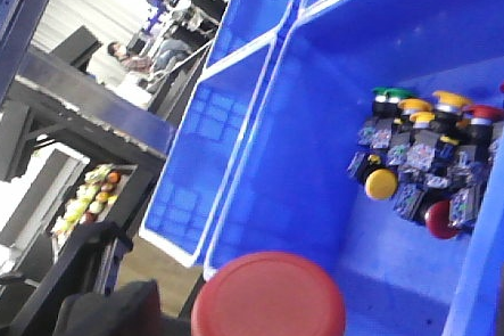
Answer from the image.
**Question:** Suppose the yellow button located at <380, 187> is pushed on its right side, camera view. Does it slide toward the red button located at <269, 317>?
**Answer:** yes

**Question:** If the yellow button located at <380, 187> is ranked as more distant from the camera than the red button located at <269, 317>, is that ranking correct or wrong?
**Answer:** correct

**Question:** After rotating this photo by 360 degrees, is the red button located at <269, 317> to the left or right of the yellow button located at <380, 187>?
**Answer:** left

